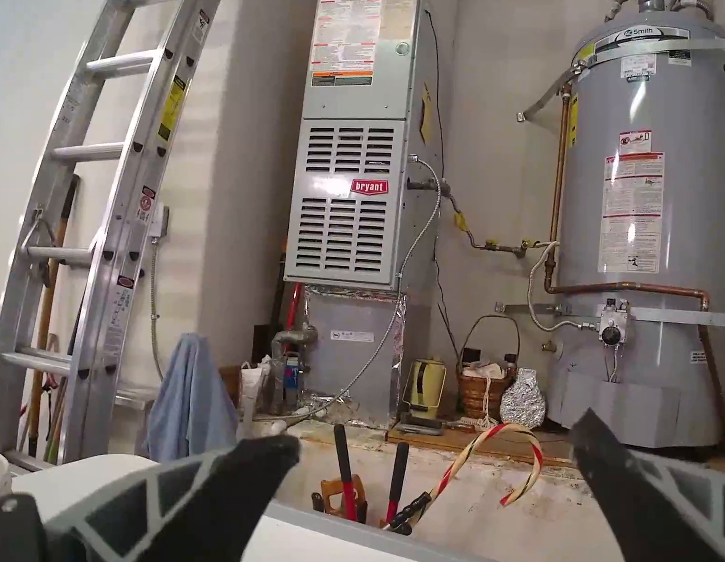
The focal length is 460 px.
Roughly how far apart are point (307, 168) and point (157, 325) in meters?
0.71

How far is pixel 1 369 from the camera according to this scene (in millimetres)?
1227

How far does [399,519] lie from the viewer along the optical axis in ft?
3.40

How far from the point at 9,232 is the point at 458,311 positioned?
6.291 feet

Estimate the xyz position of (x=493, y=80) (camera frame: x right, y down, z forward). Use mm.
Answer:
(592, -949, 2071)

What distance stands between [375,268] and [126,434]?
93.7cm

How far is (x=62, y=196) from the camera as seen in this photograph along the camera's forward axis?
1428 mm

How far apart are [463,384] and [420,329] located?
0.30 m

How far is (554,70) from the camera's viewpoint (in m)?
1.99

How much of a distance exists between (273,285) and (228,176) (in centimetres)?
51.0

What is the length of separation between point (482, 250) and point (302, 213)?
891 millimetres

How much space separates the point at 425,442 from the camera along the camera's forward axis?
50.84 inches

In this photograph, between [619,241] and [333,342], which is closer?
[619,241]

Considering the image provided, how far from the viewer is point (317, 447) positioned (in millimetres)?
1347

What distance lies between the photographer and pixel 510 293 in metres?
1.94

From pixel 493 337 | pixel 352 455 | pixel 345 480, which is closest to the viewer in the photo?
pixel 345 480

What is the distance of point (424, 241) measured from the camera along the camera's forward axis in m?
1.70

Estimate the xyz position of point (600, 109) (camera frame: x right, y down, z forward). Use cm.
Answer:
(78.4, -59.3, 142.7)

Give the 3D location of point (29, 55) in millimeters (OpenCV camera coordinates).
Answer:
(-1500, -1010, 1908)

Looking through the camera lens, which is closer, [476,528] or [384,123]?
[476,528]

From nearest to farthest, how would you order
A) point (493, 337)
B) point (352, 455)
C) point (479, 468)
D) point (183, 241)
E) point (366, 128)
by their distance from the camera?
point (479, 468) < point (352, 455) < point (366, 128) < point (183, 241) < point (493, 337)

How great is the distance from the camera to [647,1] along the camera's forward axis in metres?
1.55

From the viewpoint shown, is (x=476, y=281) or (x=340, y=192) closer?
(x=340, y=192)
